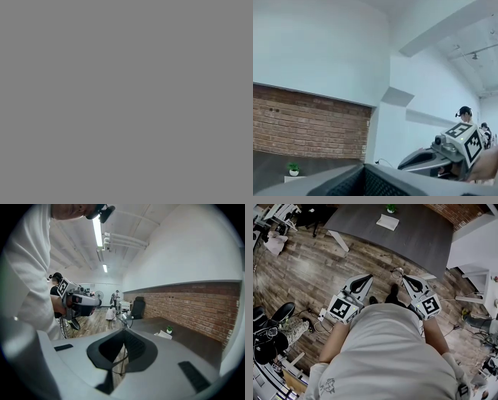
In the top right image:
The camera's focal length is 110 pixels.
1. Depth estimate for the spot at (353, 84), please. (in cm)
116.0 cm.
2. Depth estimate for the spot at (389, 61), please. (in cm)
124.1 cm.
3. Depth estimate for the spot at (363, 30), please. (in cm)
136.6 cm.
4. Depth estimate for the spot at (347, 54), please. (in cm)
118.4 cm.
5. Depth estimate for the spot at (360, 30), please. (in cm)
134.2 cm.
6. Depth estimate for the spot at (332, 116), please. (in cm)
111.6 cm.
